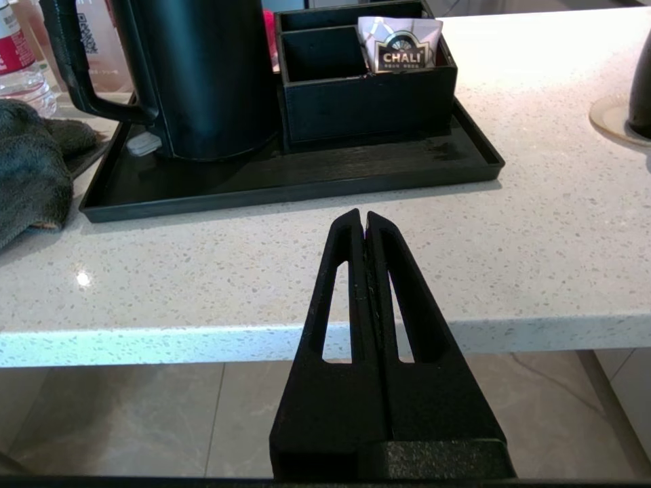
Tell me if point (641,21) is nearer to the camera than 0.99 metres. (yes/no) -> Yes.
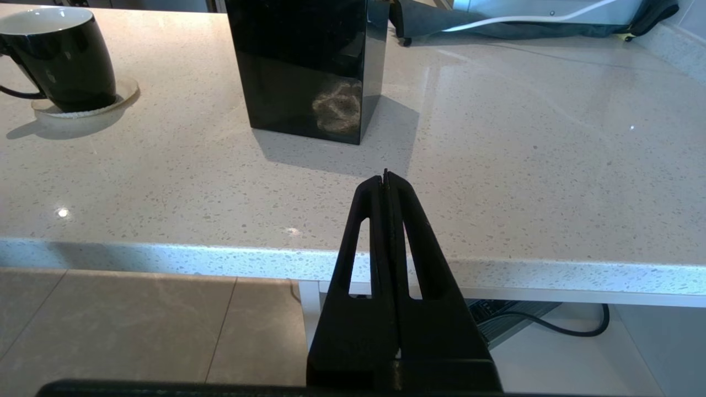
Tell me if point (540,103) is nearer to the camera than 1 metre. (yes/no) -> Yes.
